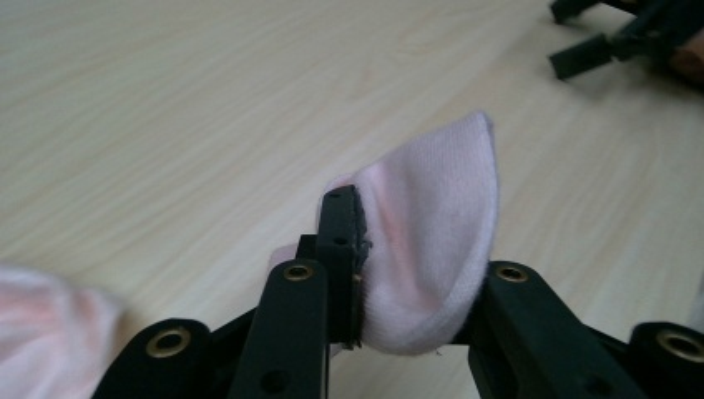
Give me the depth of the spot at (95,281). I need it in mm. 191 millimetres, roughly.
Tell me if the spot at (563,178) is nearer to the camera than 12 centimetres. nope
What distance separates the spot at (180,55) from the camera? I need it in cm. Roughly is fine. It's roughly 30 centimetres from the lens.
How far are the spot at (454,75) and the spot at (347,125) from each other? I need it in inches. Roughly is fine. Best guess: 4 inches.
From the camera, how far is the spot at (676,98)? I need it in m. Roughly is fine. 0.30 metres, roughly.
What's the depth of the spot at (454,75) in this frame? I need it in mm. Around 302 millimetres.
